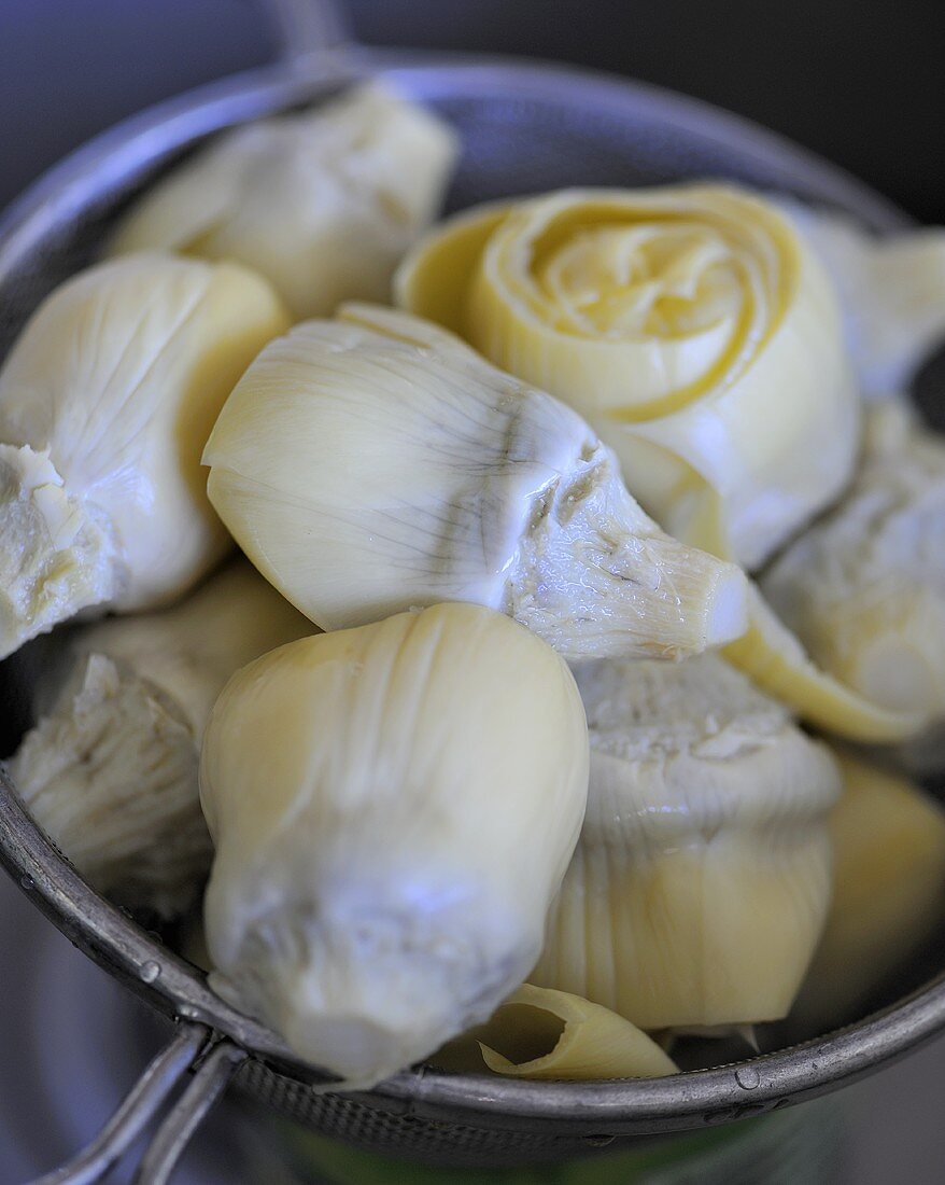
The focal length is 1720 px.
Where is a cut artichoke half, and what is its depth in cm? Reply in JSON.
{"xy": [450, 495], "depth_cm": 15.9}
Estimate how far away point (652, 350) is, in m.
0.18
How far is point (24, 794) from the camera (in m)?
0.17
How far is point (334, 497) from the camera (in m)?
0.16
